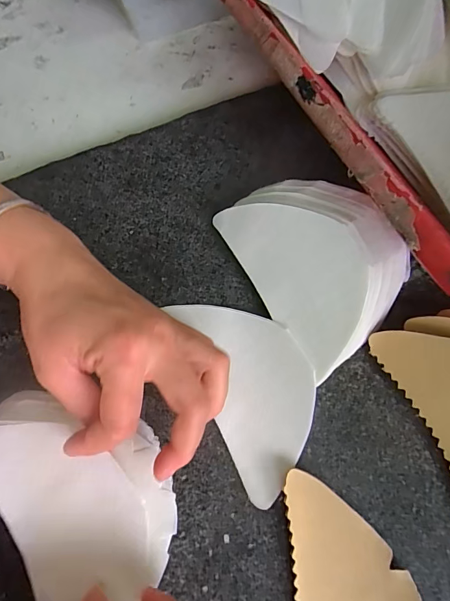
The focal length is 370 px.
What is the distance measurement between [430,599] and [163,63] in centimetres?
50.2

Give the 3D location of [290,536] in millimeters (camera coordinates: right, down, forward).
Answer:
(39, 141, 224)

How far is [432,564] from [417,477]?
4.8 centimetres

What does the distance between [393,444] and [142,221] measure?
0.822ft

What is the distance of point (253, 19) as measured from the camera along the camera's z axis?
305 mm

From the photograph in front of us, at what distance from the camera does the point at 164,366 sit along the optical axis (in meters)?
0.20

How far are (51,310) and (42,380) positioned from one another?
0.132 feet

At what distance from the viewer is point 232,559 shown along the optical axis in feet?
0.75

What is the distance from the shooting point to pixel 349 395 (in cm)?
26.3

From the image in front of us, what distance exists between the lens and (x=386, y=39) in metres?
0.30

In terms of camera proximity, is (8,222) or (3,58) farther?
(3,58)

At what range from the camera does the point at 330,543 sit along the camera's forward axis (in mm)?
225

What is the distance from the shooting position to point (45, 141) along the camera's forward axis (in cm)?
36.6

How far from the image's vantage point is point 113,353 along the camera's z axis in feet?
0.62

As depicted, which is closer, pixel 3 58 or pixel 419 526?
pixel 419 526

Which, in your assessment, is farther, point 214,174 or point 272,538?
point 214,174

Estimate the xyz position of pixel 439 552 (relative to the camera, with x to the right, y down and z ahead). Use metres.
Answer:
(0.132, 0.155, 0.230)

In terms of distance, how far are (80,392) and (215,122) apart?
0.876 feet

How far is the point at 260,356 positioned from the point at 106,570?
0.16m

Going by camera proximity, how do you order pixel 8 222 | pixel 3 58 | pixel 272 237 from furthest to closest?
pixel 3 58, pixel 272 237, pixel 8 222

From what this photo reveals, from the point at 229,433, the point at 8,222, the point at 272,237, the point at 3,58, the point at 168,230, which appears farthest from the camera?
the point at 3,58

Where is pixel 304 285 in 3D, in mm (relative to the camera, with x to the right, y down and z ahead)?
(57, -10, 267)

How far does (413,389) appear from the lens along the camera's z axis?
0.830 feet
